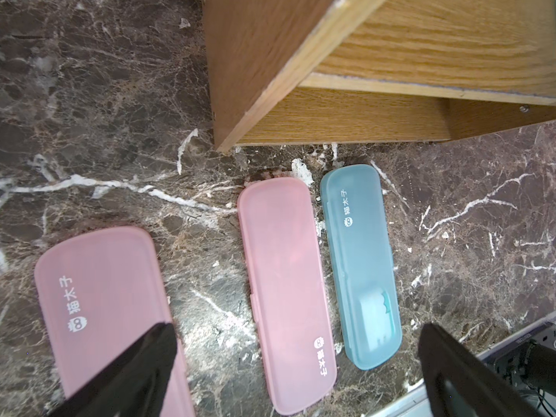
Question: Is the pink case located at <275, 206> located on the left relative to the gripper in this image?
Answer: Yes

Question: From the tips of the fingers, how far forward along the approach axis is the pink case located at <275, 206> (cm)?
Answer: The pink case located at <275, 206>: 15.6 centimetres.

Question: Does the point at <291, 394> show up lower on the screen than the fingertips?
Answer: Yes.

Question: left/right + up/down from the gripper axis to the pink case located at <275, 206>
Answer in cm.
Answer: You'd move 2.1 centimetres left and 3.9 centimetres down.

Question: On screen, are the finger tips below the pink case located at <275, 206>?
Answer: Yes.

